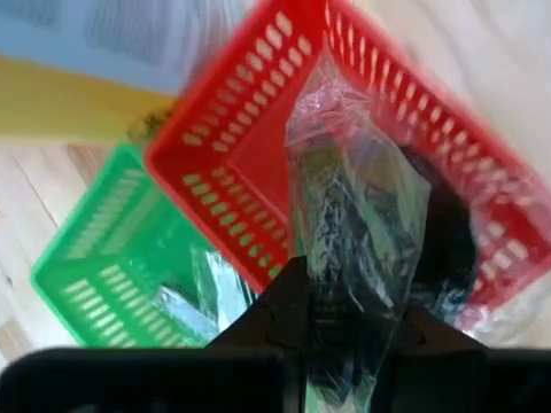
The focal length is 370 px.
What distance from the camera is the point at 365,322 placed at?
0.242 ft

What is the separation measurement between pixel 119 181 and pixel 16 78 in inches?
3.90

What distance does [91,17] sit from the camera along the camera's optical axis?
0.115 m

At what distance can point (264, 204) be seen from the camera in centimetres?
22.1

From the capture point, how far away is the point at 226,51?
0.528 feet

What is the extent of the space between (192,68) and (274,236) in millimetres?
95

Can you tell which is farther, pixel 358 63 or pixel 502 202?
pixel 358 63

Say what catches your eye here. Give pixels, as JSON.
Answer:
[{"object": "clear bag", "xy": [363, 218]}]

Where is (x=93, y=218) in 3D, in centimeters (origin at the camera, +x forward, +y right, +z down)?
(21.4, -10.3, 0.7)

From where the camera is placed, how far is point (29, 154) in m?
0.287

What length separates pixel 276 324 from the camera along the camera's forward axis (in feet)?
0.220

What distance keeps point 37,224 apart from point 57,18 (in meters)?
0.236

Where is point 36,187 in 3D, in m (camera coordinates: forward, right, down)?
(0.289, -0.183, -0.014)

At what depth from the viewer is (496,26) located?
17.4 cm

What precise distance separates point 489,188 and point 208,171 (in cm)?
13.8

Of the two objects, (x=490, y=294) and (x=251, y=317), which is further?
(x=490, y=294)

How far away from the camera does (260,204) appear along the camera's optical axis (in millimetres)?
220

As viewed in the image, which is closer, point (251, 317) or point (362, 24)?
point (251, 317)
